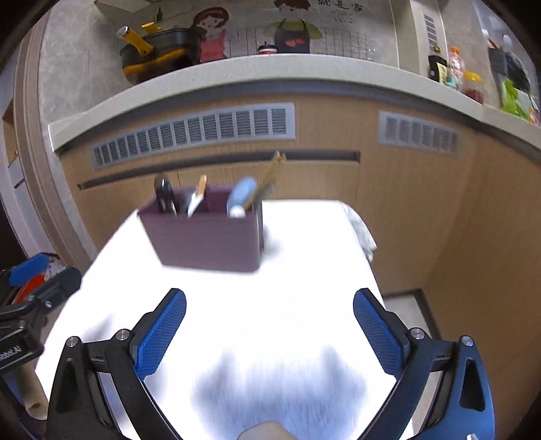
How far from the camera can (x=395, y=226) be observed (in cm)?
52.5

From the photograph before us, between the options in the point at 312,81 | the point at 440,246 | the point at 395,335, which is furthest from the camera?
the point at 440,246

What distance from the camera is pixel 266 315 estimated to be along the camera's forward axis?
24.7cm

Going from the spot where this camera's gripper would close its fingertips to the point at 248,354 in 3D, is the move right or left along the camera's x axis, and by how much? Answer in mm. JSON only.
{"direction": "left", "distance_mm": 24}

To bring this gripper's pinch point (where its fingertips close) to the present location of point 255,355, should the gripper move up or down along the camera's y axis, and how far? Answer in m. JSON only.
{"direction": "down", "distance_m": 0.104}

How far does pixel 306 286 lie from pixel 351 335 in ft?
0.317

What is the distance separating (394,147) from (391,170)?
2.27 inches

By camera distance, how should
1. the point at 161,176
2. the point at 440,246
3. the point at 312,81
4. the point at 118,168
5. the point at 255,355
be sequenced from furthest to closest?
1. the point at 440,246
2. the point at 118,168
3. the point at 312,81
4. the point at 161,176
5. the point at 255,355

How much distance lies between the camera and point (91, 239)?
620mm

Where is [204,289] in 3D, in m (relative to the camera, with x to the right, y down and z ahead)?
(-0.095, 0.087, 0.286)

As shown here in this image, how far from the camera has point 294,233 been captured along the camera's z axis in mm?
387

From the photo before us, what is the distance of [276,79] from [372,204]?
37.7 cm

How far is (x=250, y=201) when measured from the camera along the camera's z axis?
0.262 meters

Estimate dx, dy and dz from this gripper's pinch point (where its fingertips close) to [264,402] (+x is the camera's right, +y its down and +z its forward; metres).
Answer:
(-0.006, 0.136, 0.025)

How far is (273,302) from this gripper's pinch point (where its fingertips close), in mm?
147

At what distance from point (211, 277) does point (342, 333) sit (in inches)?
8.01

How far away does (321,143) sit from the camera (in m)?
0.418

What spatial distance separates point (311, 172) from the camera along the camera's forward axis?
1.502 feet

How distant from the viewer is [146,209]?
11.68 inches

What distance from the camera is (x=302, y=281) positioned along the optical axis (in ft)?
0.948

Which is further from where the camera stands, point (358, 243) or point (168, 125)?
point (168, 125)

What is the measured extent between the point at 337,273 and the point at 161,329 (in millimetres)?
265

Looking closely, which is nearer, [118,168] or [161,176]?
[161,176]

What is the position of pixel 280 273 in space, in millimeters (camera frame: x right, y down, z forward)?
(16, 66, 305)

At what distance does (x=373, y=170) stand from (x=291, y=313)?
38.4cm

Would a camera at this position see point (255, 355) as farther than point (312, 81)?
No

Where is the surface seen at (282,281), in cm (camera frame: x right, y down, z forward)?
(1.9, 7.4, 29.3)
